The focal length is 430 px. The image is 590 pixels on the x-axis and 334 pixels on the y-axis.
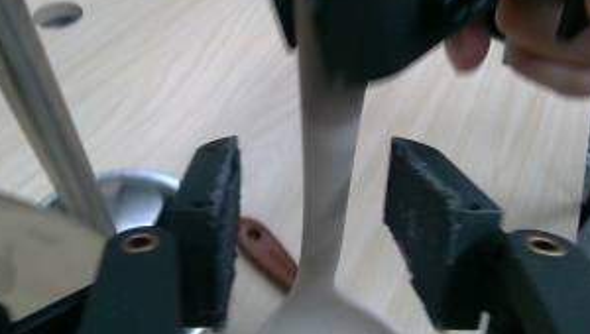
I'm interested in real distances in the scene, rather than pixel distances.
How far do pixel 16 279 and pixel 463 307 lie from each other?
0.149 meters

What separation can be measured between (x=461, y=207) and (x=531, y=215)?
311 mm

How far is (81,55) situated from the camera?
394 millimetres

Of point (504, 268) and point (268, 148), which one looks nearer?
point (504, 268)

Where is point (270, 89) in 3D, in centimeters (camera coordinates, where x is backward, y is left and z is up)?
(-39.6, 2.3, 7.3)

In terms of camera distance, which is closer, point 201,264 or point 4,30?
point 201,264

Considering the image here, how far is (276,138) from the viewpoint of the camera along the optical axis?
360mm

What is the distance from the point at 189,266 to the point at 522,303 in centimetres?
5.3

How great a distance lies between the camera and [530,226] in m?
0.338

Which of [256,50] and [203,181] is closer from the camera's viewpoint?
[203,181]

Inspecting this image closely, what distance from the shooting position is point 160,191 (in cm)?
31.0

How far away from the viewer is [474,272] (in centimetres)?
7.8

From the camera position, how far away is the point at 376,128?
0.380 m

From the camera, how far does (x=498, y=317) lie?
0.075 metres

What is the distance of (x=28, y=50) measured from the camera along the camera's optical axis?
136 millimetres

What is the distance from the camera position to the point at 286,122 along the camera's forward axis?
37.3 cm

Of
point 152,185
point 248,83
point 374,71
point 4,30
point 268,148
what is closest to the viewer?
point 374,71

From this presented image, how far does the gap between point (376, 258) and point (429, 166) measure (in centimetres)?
22.5

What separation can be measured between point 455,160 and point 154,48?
11.82 inches

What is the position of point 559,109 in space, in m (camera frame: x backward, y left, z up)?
(-0.421, -0.256, 0.057)

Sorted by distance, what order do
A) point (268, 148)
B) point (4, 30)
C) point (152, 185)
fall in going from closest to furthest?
point (4, 30)
point (152, 185)
point (268, 148)

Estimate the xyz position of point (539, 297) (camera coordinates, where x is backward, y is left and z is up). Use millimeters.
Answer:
(-59, -33, -17)

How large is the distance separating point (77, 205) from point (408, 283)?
21.2 centimetres
